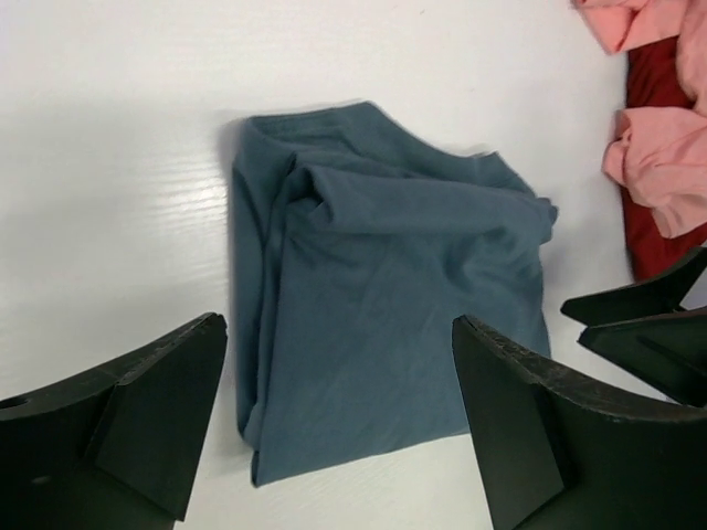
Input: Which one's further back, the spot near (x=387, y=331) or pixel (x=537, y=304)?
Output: Pixel (x=537, y=304).
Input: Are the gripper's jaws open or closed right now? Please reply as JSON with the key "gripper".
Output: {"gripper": "open"}
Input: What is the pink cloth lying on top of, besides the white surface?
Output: A dark red cloth
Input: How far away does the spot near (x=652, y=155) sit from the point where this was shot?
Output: 18.3 in.
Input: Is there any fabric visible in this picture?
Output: Yes, there is fabric visible in the picture.
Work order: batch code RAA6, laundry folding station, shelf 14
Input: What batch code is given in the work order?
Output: RAA6
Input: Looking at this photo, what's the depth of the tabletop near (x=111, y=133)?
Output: 7.6 in.
